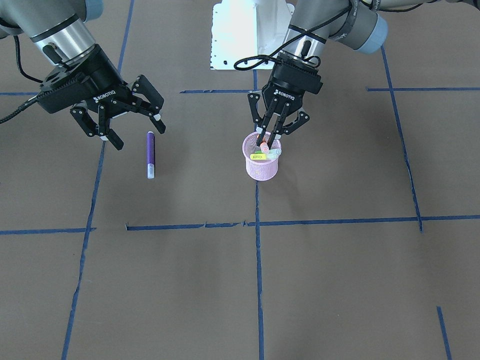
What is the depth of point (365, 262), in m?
0.81
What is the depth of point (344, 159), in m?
0.92
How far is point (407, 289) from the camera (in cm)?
78.5
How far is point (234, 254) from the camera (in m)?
0.80
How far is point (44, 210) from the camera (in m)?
0.82
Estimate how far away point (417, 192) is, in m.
0.89
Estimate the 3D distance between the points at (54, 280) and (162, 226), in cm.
25.2
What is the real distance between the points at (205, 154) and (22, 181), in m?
0.45
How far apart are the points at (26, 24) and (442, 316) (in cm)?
92.0
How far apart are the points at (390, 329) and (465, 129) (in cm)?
58.8
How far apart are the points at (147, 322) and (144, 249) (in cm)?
16.1
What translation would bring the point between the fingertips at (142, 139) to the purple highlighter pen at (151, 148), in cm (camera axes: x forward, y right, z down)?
24.9, -7.8, -0.9
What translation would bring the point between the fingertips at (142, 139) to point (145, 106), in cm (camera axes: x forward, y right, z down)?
-3.4, 1.8, -5.4
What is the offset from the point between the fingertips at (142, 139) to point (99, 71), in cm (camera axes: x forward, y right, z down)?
-11.2, -2.2, -9.2
